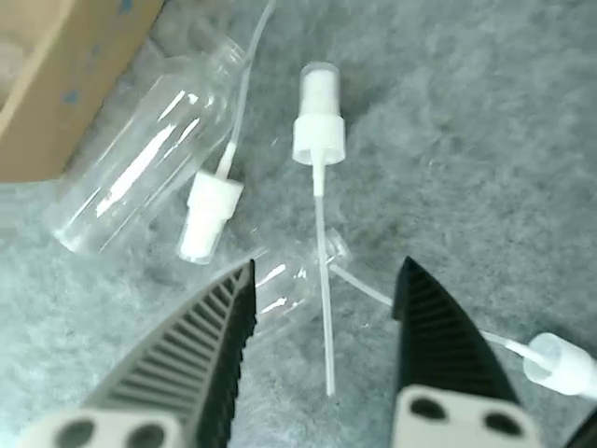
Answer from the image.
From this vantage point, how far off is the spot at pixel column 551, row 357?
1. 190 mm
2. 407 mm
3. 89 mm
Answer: 1
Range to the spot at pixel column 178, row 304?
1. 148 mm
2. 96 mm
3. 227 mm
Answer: 3
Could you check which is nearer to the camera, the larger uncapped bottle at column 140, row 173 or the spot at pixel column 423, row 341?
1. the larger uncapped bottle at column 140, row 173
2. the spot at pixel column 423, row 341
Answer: 2
